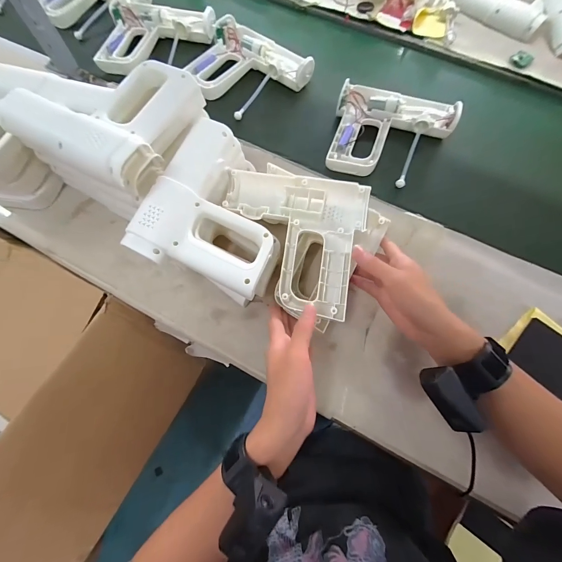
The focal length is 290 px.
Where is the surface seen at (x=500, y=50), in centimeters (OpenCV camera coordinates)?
(45.7, -48.1, 60.1)

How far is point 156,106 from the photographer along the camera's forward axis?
377mm

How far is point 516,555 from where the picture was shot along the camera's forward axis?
30.5 centimetres

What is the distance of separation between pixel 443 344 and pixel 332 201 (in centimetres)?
22.8

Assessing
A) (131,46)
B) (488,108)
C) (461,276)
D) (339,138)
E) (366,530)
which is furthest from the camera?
(488,108)

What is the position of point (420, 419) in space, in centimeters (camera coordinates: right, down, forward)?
(18.0, 17.9, 37.3)

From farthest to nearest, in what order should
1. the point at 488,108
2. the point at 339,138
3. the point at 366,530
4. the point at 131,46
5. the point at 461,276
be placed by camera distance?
the point at 488,108 > the point at 131,46 > the point at 339,138 > the point at 461,276 > the point at 366,530

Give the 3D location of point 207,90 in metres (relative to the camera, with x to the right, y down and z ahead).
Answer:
(-0.139, -0.362, 0.549)

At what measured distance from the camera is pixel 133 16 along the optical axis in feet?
2.095

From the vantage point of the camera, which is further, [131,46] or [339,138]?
[131,46]

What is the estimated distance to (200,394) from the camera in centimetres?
112.3

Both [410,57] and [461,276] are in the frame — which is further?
[410,57]

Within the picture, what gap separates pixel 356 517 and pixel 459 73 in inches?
33.27

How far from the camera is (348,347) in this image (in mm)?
416

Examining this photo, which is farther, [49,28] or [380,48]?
[380,48]

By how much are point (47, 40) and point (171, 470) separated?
1227 mm

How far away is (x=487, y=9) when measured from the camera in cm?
61.1

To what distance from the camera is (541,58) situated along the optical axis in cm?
61.7

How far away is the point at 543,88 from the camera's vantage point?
0.589 meters

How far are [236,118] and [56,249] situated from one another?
15.33 inches

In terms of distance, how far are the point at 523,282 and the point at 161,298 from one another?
0.557 meters

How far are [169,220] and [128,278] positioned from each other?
0.516 ft

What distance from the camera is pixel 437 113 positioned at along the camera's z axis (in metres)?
0.525
